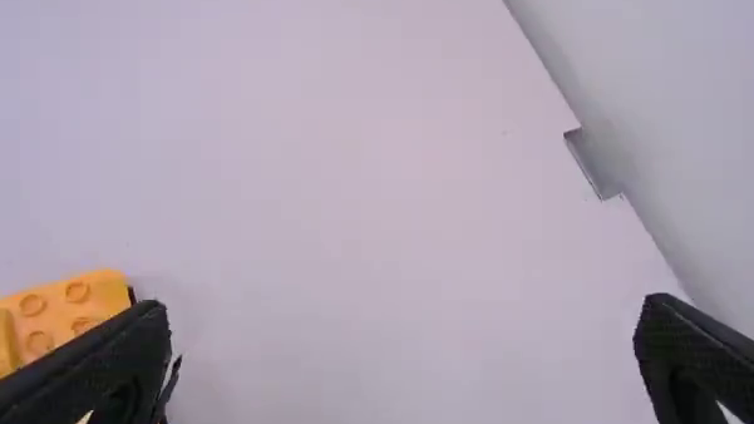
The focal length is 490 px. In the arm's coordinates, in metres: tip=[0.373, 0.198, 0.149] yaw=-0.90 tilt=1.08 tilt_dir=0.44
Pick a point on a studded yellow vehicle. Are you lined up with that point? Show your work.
Studded yellow vehicle: pixel (107, 295)
Spot straight below the gripper: (259, 409)
Gap right in the picture: about -0.076 m
Gap up in the picture: about 0.039 m
Picture right, in the arm's axes = (cos(yaw), sin(yaw)) = (cos(-0.90), sin(-0.90)) = (0.622, -0.783)
Picture up, in the arm's axes = (-sin(yaw), cos(yaw)) = (0.783, 0.622)
Move = gap right * picture right + gap up * picture up = -0.076 * (0.622, -0.783) + 0.039 * (0.783, 0.622) = (-0.017, 0.084) m
New position = tip + move = (0.373, 0.198) + (-0.017, 0.084) = (0.356, 0.282) m
Distance to move = sqrt((-0.017)^2 + 0.084^2) = 0.086 m
Lined up (within 0.02 m)? 0.086 >= 0.02, so no
